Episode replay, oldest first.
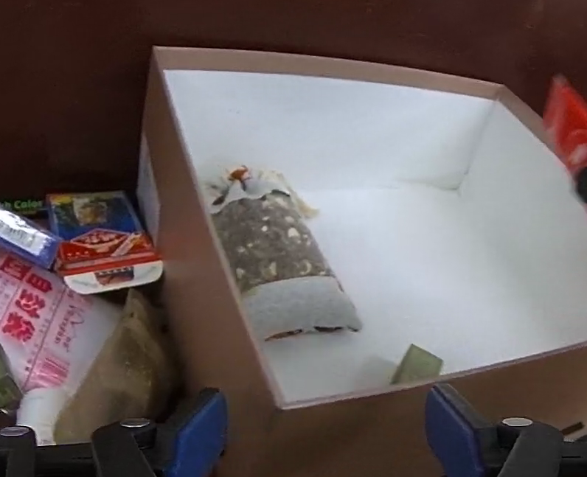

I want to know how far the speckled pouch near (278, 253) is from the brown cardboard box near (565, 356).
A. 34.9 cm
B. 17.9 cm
B.
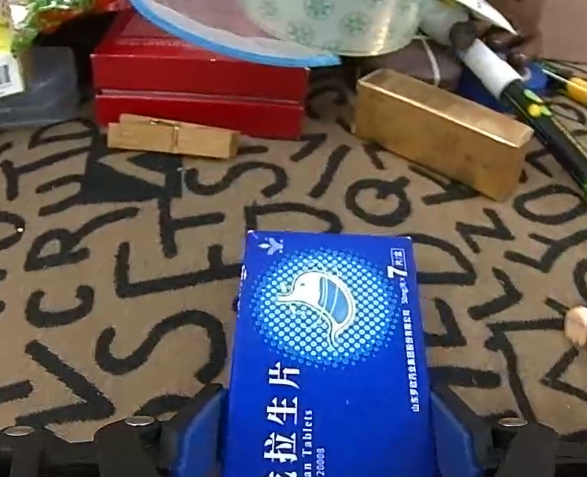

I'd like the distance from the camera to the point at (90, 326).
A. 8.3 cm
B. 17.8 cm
B.
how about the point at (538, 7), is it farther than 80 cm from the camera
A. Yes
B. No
B.
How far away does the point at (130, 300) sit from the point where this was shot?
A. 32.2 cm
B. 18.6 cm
B.
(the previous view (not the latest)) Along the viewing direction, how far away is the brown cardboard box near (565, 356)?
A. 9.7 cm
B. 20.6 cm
B.
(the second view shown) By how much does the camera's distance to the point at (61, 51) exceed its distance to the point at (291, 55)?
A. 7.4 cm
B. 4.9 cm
B.
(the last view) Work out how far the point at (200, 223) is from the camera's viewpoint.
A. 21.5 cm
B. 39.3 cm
A.
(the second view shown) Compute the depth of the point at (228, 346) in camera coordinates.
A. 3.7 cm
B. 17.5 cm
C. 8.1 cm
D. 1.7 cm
B.
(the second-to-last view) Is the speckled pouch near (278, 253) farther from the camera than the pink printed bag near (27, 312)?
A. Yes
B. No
A.
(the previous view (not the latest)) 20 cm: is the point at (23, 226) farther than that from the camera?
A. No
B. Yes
B.
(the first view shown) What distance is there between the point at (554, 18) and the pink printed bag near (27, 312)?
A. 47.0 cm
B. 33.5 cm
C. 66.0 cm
A.
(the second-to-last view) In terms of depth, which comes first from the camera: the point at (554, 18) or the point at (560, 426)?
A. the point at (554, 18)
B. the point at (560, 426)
B.
